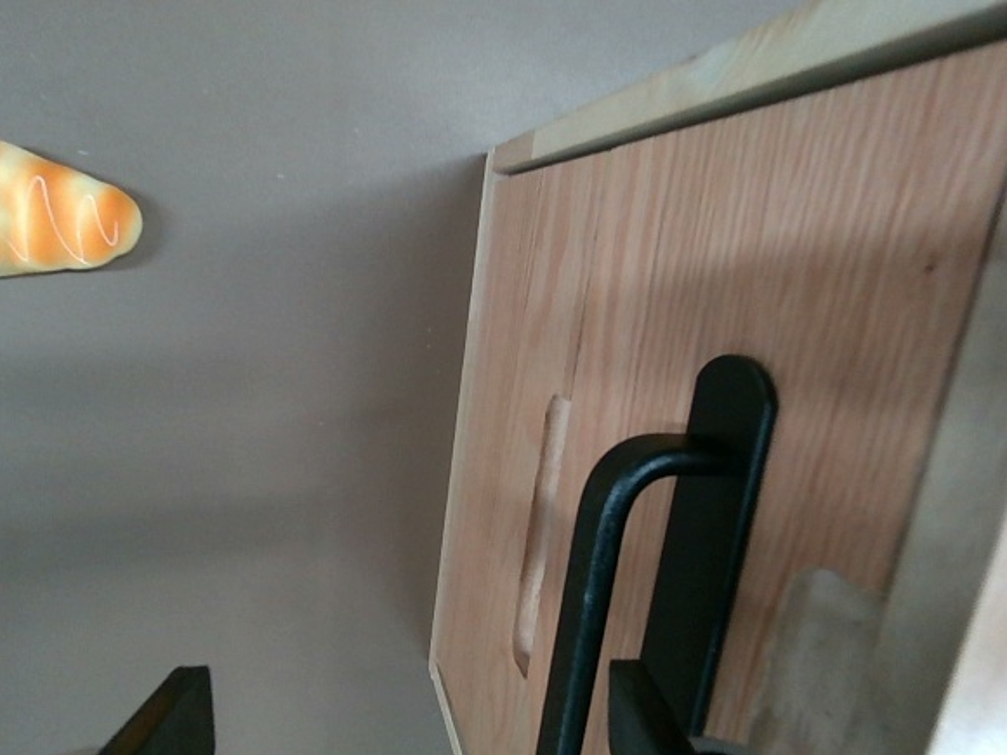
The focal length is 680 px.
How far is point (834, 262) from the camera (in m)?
0.13
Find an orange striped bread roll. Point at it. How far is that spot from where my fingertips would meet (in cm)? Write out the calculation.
Where the fingertips would meet: pixel (406, 642), depth ≈ 16.3 cm
Orange striped bread roll: pixel (9, 209), depth ≈ 30.8 cm
Ahead = object depth − fingertip depth = 30.8 − 16.3 = 14.5 cm
Right of the fingertips ≈ -19.3 cm
Down from the fingertips ≈ -15.3 cm
Distance = √(ahead² + right² + down²) = √(14.5² + (-19.3)² + (-15.3)²) = 28.6 cm
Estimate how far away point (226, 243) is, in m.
0.36
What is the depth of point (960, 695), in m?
0.10
